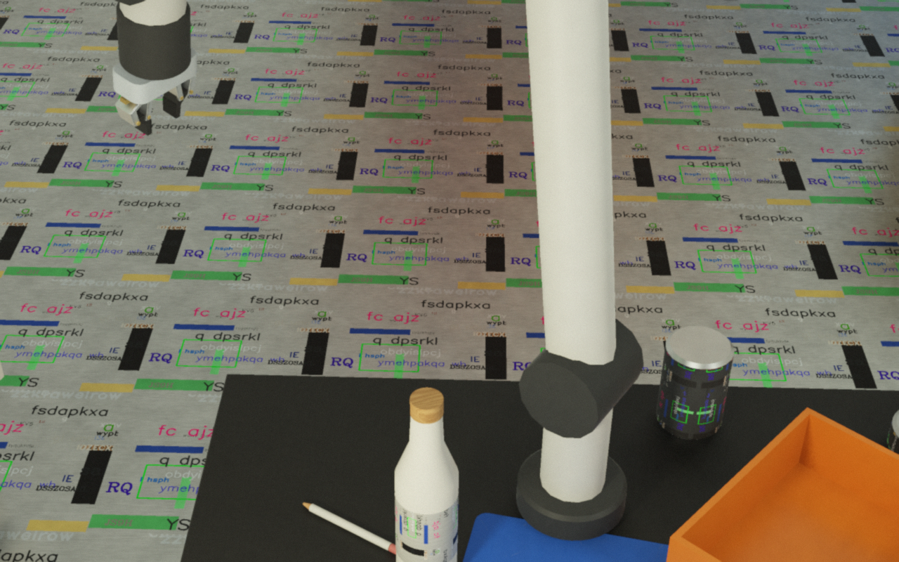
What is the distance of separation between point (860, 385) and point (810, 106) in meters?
1.092

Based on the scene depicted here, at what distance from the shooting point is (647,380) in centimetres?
248.7

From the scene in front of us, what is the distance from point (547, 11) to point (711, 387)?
0.535 metres

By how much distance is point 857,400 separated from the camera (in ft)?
5.041

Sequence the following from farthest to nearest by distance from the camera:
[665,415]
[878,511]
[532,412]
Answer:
[665,415], [878,511], [532,412]

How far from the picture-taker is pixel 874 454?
1.367 m

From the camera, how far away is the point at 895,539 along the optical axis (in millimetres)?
1355

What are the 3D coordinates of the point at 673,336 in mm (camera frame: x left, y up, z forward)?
(-246, -61, 1451)

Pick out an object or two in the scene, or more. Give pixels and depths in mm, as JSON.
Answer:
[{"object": "bottle", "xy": [426, 487], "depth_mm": 1210}]

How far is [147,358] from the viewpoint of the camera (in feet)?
8.277

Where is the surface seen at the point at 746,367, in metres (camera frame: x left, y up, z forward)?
(-0.567, -0.164, 2.522)

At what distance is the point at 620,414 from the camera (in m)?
1.511

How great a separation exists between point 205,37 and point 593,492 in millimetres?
2585

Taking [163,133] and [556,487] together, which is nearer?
[556,487]

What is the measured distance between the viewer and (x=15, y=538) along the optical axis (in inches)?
84.68

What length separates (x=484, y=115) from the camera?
10.829ft

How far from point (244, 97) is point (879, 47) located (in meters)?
1.731
